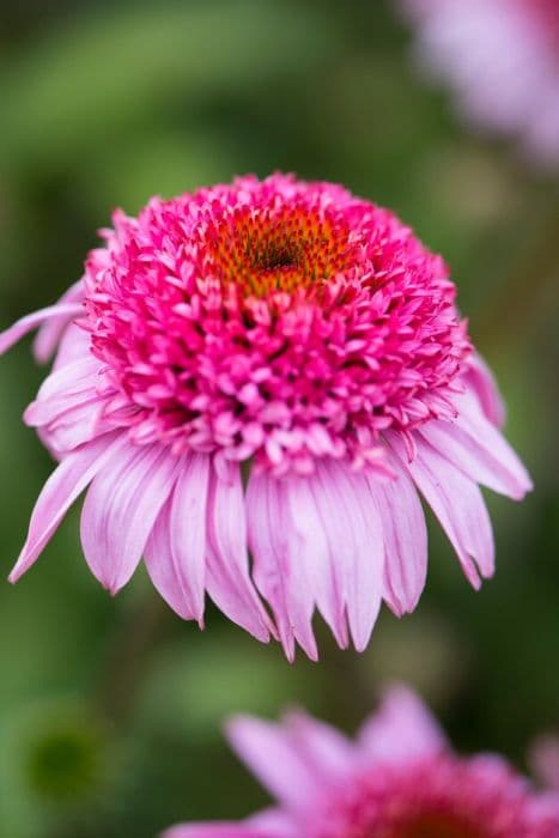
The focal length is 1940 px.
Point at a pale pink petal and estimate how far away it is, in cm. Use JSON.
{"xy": [352, 545], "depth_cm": 26.4}
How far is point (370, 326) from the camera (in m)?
0.27
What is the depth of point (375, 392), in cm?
27.1
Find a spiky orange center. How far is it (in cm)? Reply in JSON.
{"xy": [278, 249], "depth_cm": 28.6}
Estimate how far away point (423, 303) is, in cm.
28.1
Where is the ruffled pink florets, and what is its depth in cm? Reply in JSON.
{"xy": [272, 322], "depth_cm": 27.1}
